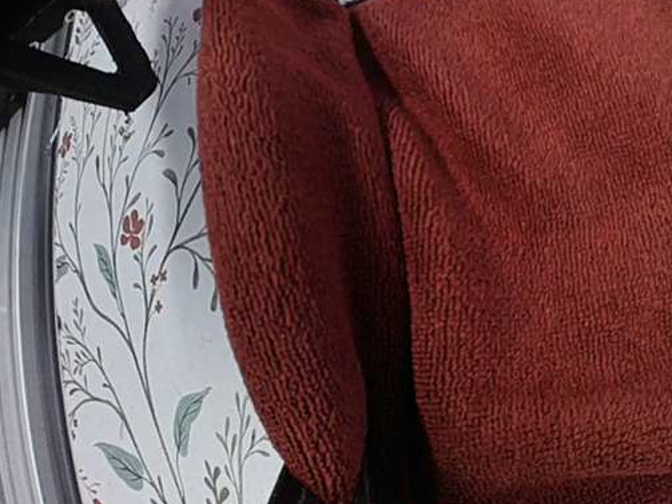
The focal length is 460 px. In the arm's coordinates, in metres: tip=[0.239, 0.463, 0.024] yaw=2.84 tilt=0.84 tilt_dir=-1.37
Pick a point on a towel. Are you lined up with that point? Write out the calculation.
Towel: pixel (480, 175)
Going straight down, the gripper lands at: (352, 445)
Error right in the picture: about 0.036 m
Error up in the picture: about 0.060 m
Picture right, in the arm's axes = (cos(yaw), sin(yaw)) = (cos(2.84), sin(2.84)) = (-0.955, 0.297)
Picture up, in the arm's axes = (-sin(yaw), cos(yaw)) = (-0.297, -0.955)
Move = error right * picture right + error up * picture up = 0.036 * (-0.955, 0.297) + 0.060 * (-0.297, -0.955) = (-0.052, -0.047) m
New position = tip + move = (0.239, 0.463) + (-0.052, -0.047) = (0.187, 0.416) m
Length of the move = sqrt((-0.052)^2 + (-0.047)^2) = 0.070 m
Lined up (within 0.02 m)? 0.070 >= 0.02, so no
